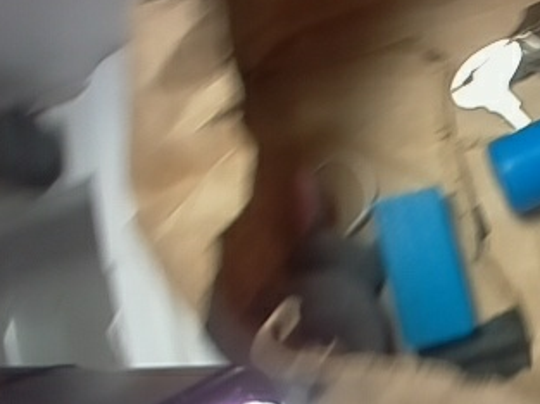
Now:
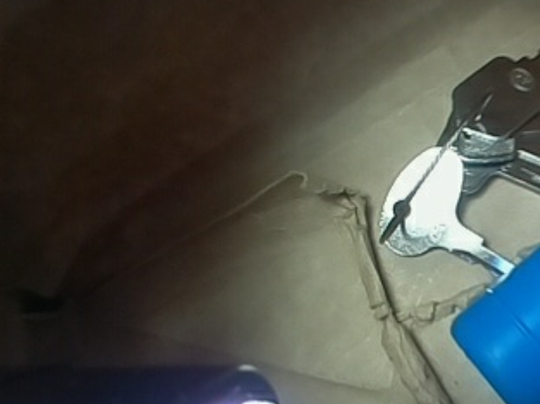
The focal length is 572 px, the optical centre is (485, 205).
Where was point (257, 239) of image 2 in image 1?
[378, 70]
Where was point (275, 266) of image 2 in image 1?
[385, 89]
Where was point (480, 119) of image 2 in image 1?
[534, 33]
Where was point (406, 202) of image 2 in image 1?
[476, 72]
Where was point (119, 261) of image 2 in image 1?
[288, 61]
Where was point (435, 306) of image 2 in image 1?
[478, 138]
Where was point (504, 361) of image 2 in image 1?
[512, 169]
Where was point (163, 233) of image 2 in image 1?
[319, 51]
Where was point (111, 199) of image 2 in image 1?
[297, 20]
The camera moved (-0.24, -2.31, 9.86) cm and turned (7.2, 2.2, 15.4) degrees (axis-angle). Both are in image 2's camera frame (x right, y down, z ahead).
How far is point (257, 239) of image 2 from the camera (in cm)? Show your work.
Match in image 1: (378, 70)
Lens distortion: small
Corrected for the turn = (378, 70) rotated by (-7.2, -2.2, -15.4) degrees = (335, 178)
Shift in x = 335 - 257 = 78 px
Pixels from centre = 335 - 485 = -150 px
Depth = (focal length * move right - pixels from centre * move ahead) / shift = (572 * (-0.24) - (-150) * 9.86) / 78 = (-137.28 - (-1479)) / 78 = 1341.72 / 78 = 17.2 cm
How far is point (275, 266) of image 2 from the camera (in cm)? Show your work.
Match in image 1: (385, 89)
Lens distortion: small
Corrected for the turn = (385, 89) rotated by (-7.2, -2.2, -15.4) degrees = (346, 194)
Shift in y = 194 - 266 = -72 px
Pixels from centre = 194 - 205 = -11 px
Depth = (focal length * move down - pixels from centre * move ahead) / shift = (572 * (-2.31) - (-11) * 9.86) / (-72) = (-1321.32 - (-108.46)) / (-72) = -1212.86 / (-72) = 16.8 cm
